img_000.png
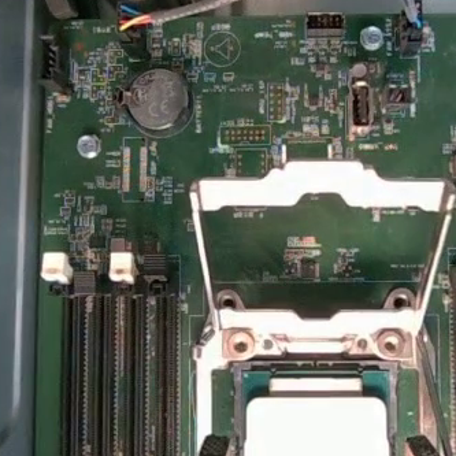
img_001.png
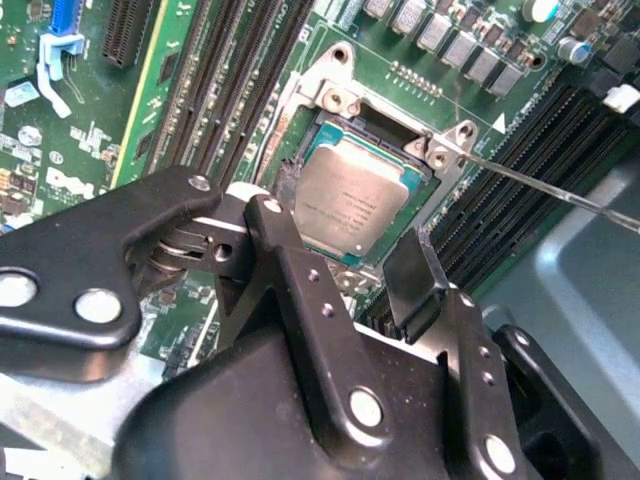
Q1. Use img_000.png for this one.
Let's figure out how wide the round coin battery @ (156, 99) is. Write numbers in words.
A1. two centimetres

